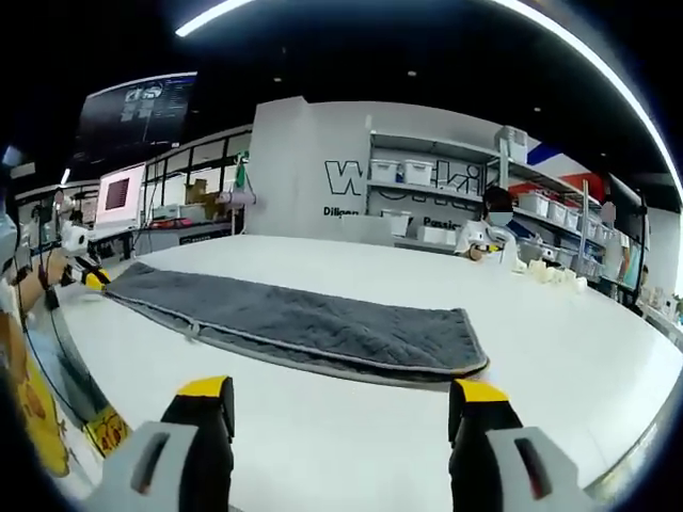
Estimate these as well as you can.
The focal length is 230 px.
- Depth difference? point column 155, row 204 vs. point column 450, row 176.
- 5.0 ft
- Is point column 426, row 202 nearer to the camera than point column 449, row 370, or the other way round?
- point column 449, row 370
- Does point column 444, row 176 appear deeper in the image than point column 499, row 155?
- yes
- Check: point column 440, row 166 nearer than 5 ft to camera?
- no
